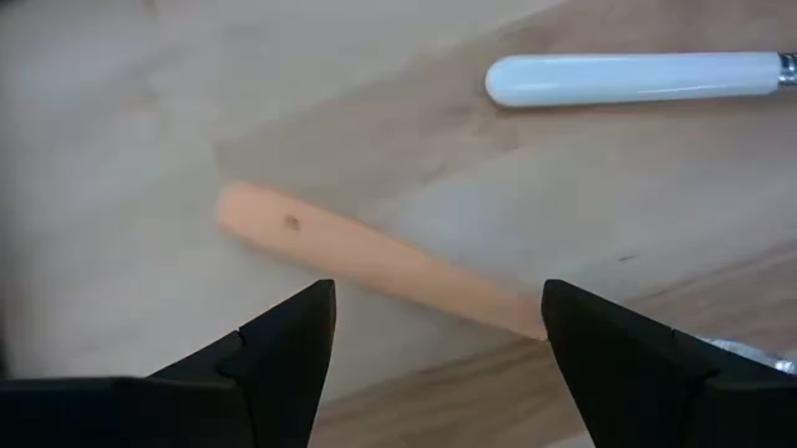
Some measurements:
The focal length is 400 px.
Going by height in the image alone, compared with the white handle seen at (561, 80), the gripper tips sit lower.
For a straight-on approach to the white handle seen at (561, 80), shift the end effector 1.5 inches right and 2.2 inches up.
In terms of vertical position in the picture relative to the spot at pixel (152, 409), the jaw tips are further up.
